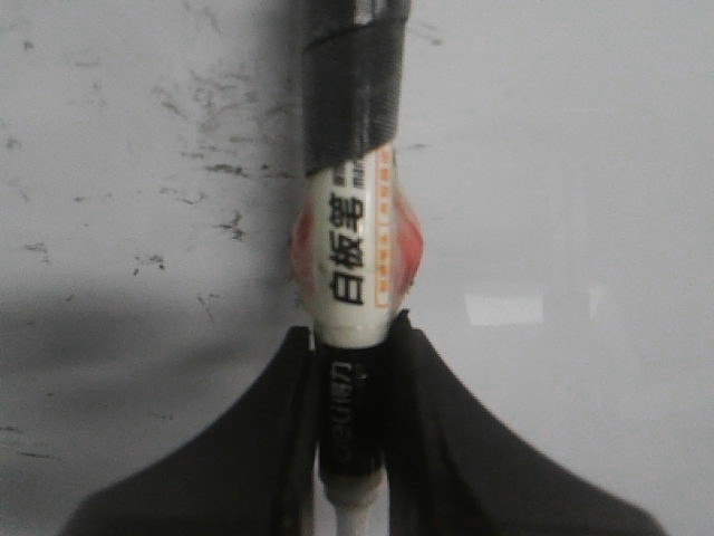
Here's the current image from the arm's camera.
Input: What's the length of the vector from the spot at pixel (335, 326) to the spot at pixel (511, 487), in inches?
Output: Roughly 2.1 in
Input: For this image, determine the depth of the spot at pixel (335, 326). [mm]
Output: Roughly 110 mm
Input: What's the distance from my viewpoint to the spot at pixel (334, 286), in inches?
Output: Roughly 4.3 in
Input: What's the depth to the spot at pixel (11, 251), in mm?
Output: Roughly 150 mm
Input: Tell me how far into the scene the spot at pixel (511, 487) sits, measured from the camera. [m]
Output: Roughly 0.063 m
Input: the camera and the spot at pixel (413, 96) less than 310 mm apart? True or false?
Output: True
